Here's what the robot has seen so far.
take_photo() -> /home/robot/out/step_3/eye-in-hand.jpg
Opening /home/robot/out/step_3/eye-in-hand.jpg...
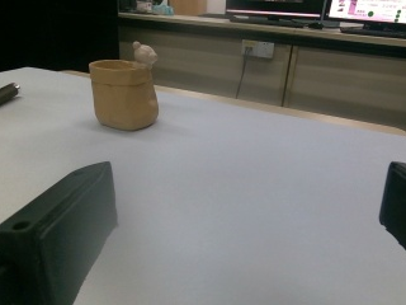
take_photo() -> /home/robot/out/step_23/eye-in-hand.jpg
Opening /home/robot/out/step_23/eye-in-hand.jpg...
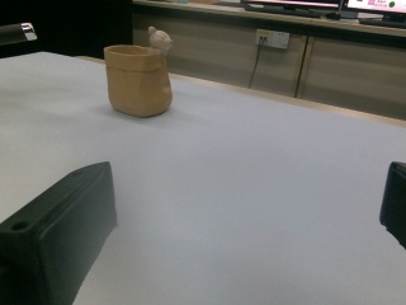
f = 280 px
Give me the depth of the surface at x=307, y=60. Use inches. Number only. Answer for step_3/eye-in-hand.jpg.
55
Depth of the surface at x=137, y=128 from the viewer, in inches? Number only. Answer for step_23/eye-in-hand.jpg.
13
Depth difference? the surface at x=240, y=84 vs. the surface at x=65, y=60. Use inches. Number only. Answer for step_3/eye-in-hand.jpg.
12
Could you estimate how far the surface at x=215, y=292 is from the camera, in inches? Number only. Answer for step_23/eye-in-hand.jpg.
6
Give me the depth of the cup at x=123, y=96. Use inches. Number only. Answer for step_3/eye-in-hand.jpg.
14
